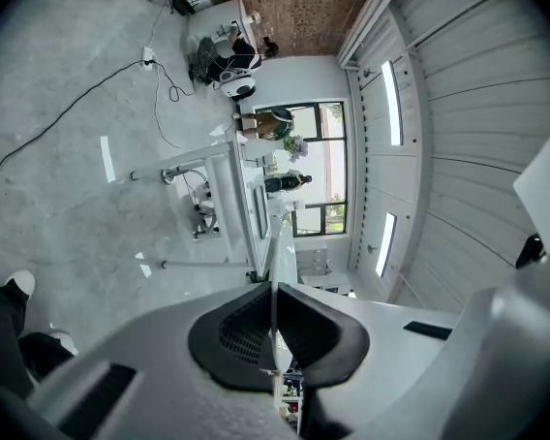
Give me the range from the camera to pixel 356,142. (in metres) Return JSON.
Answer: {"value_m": 2.90}
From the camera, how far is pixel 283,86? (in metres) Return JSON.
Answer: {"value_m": 2.60}
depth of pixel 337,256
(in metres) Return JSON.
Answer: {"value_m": 4.20}
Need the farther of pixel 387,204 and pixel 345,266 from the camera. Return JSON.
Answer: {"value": "pixel 345,266"}
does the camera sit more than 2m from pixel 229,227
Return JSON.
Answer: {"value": false}
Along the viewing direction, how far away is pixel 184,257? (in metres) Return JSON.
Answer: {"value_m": 1.22}
